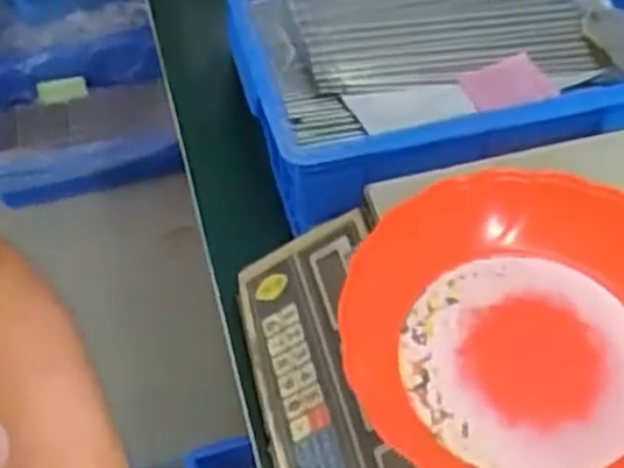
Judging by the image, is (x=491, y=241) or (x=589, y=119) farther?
(x=589, y=119)

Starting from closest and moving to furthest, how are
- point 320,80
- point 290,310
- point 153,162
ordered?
point 290,310
point 320,80
point 153,162

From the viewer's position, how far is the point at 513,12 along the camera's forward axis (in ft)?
2.461

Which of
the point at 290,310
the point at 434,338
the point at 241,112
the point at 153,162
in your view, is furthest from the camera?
the point at 153,162

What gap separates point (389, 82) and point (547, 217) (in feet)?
0.867

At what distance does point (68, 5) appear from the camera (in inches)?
59.70

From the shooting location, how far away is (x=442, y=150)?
0.624 m

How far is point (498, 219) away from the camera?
51.9 cm

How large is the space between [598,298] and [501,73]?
290mm

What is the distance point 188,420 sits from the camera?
5.583ft

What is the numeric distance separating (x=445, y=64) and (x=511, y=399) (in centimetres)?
35.9

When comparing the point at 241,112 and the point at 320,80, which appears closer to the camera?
the point at 320,80

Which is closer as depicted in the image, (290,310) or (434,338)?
(434,338)

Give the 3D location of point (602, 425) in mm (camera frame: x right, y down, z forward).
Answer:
(160, 106, 464)

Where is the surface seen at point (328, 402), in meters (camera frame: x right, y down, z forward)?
(0.011, 0.107, 0.540)

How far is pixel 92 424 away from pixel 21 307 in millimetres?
57

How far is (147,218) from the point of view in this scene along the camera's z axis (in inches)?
61.44

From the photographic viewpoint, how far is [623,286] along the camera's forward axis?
50.2 cm

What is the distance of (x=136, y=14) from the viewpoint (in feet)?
5.036

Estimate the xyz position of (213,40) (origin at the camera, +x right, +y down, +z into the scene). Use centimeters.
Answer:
(-10.6, -21.1, 94.1)

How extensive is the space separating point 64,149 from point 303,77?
910 mm

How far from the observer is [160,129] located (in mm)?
1510

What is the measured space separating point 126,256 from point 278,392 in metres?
1.108
